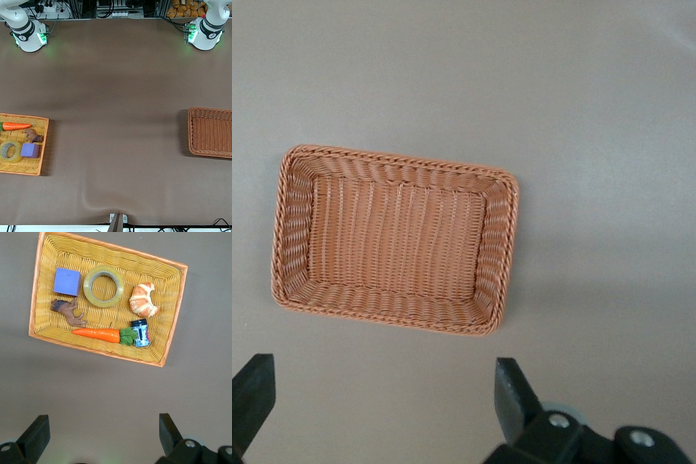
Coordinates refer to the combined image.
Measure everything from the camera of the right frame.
Prompt: The brown basket at (x=395, y=238): nearer than 200 mm to the end effector's fingertips?
(a) No (b) Yes
Response: a

